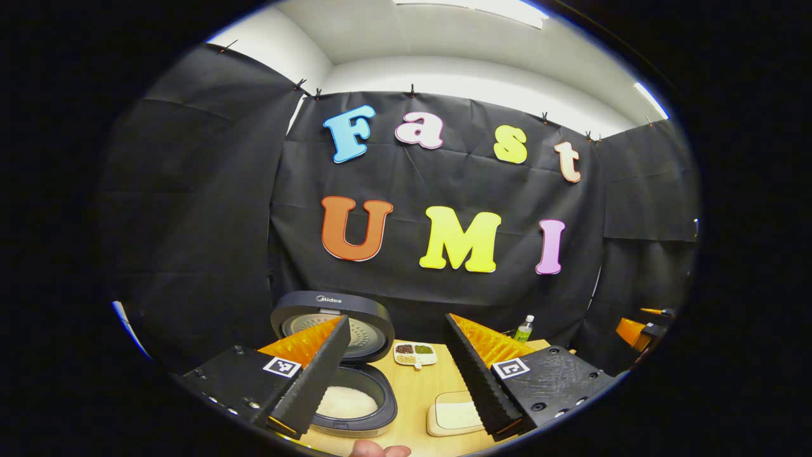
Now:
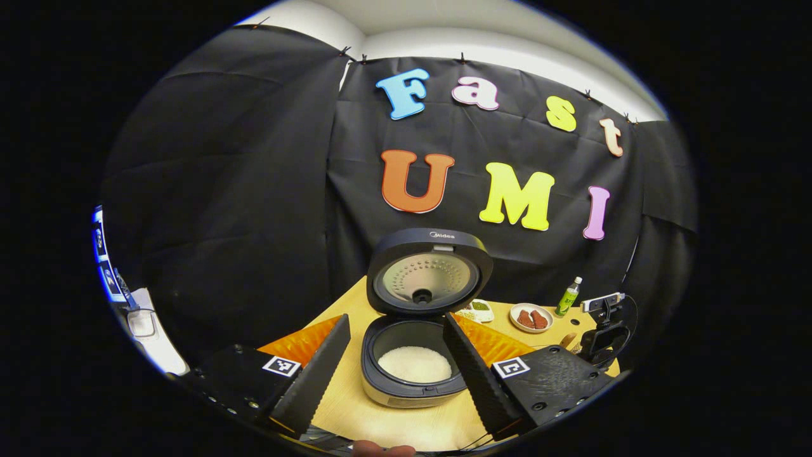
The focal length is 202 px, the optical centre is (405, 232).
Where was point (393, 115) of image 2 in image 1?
[336, 158]
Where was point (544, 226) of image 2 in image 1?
[491, 267]
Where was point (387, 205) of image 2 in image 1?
[327, 253]
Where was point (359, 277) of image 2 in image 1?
hidden
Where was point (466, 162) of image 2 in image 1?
[405, 207]
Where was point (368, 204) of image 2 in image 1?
[309, 250]
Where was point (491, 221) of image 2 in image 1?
[433, 267]
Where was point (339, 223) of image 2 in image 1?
[282, 267]
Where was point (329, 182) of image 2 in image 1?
[272, 227]
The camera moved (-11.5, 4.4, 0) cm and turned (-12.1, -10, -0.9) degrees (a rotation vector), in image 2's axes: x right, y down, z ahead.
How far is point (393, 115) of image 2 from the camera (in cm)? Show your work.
Same point in image 1: (336, 158)
Lens distortion: too large to triangulate
Estimated depth ≈ 78.6 cm
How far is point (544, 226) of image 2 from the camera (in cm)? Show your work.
Same point in image 1: (491, 267)
Lens distortion: too large to triangulate
Estimated depth ≈ 77.1 cm
